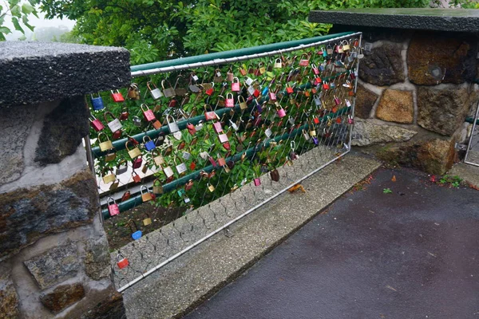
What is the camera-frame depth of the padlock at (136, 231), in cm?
194.9
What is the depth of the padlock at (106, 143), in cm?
161.8
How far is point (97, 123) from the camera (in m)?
1.57
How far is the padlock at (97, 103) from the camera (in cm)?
151.1
